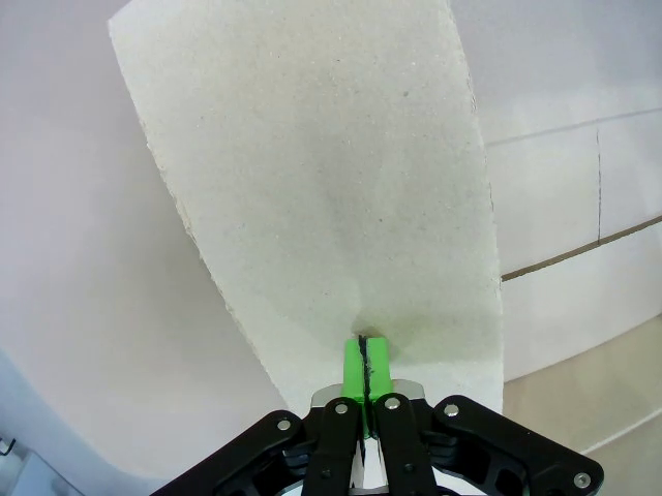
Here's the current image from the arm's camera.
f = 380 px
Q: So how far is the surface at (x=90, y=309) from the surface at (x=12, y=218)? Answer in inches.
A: Around 4.2in, point to point.
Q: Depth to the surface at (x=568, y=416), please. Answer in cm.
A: The depth is 24.7cm.
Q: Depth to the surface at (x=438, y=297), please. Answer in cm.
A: 13.6cm from the camera.
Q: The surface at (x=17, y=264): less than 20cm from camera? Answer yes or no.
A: no
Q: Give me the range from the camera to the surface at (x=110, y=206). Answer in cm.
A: About 23.0cm.
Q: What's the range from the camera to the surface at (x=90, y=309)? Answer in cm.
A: Looks like 27.5cm.
